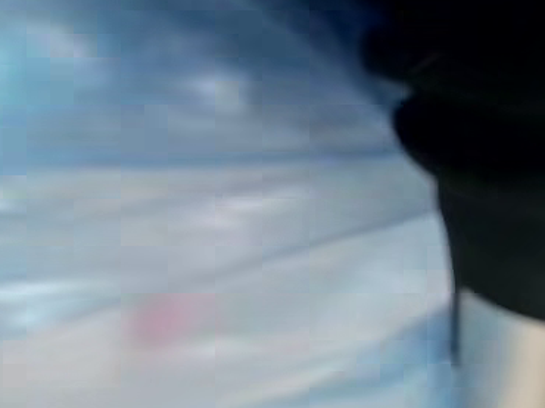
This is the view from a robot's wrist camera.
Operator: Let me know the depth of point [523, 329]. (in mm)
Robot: 112
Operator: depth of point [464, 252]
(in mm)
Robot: 100
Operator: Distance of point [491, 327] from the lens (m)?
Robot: 0.121
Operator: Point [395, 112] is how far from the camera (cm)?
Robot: 9.5
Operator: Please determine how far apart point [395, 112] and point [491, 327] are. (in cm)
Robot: 6.8
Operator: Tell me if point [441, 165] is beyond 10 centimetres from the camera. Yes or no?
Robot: No.
